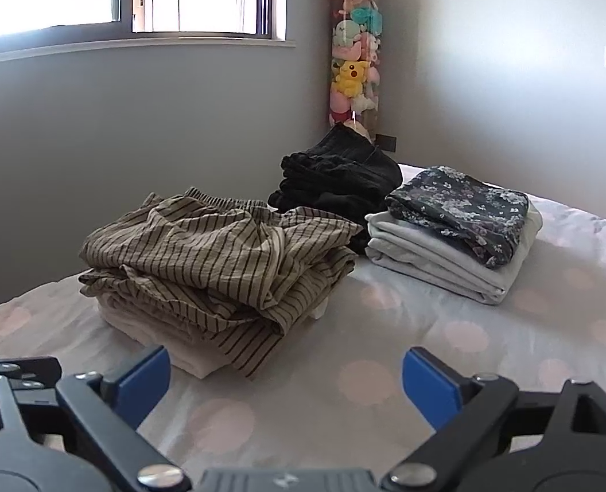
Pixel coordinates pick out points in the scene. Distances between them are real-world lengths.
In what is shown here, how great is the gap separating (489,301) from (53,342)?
62.6cm

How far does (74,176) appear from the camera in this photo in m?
1.340

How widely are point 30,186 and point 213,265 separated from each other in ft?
3.697

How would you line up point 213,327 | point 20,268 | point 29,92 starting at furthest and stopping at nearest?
1. point 20,268
2. point 29,92
3. point 213,327

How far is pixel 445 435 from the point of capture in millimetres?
68

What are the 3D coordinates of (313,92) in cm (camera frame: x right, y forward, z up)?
(6.0, 217.7, 81.4)

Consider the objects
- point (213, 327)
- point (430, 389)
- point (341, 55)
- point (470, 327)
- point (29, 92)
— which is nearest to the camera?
point (430, 389)

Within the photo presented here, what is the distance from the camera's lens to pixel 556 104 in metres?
1.680

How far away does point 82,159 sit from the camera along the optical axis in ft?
4.417

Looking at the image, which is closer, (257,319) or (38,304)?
(257,319)

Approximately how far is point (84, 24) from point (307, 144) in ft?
4.321

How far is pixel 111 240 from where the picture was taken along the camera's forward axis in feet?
1.799

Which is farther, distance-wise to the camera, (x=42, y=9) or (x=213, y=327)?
(x=42, y=9)

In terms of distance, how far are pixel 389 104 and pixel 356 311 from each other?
192.2 centimetres

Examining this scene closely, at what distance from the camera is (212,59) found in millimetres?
1644

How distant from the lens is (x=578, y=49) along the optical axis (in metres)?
1.521

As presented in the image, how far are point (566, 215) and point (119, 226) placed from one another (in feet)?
3.557

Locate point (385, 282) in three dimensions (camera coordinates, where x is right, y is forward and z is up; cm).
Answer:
(13.1, 67.0, -5.8)

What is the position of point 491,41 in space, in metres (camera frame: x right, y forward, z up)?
(0.927, 1.780, 1.000)

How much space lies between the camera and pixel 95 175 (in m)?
1.405

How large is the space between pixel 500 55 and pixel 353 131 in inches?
54.64

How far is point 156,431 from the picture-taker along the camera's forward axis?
1.257 ft

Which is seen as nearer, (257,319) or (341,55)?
(257,319)
